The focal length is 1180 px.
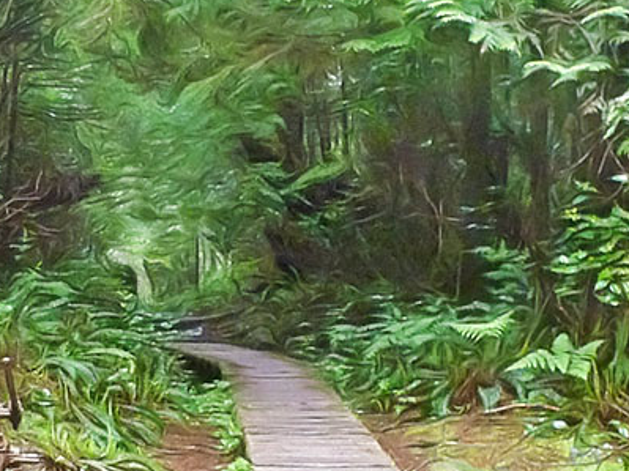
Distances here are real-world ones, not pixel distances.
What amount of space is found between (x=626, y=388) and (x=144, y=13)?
17.9ft

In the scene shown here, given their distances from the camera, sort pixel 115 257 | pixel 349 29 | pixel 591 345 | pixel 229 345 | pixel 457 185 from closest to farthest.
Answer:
pixel 591 345
pixel 349 29
pixel 457 185
pixel 229 345
pixel 115 257

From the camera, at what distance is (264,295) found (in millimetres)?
18575

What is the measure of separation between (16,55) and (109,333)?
9.79 ft

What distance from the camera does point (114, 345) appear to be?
1174cm

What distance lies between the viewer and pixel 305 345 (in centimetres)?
1599

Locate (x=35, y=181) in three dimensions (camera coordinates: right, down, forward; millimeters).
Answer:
(-3040, -584, 12599)

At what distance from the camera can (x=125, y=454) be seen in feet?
29.1

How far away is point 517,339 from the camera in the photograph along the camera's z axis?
11317mm

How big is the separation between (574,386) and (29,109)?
6206mm

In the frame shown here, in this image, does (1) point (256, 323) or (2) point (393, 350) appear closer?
(2) point (393, 350)

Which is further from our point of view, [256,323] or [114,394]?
[256,323]

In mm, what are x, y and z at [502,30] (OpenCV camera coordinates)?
(1519, -1678, 9842)

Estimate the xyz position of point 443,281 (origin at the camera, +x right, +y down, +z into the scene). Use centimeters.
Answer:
(157, 56, 1471)

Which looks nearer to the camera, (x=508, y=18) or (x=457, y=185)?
(x=508, y=18)

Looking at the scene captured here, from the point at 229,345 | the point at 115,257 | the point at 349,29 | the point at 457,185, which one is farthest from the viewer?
the point at 115,257

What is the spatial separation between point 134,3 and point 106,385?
3471 millimetres

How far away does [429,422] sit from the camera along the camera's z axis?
10.8m

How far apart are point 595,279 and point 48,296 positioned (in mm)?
5464

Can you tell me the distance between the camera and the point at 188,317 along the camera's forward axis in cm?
2087

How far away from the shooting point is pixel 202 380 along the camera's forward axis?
1357cm

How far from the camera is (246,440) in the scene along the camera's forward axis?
29.9ft

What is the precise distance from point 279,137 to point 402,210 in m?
2.68
